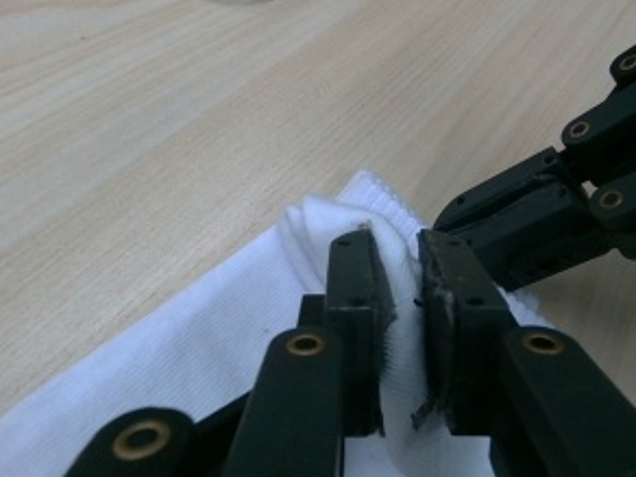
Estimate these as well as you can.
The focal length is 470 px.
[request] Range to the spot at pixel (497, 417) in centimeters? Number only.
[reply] 6.6
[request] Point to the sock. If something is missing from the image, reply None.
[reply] (223, 343)
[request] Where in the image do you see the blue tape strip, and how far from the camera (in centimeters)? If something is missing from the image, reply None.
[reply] None
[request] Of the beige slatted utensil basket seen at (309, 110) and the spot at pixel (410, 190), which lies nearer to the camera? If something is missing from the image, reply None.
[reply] None
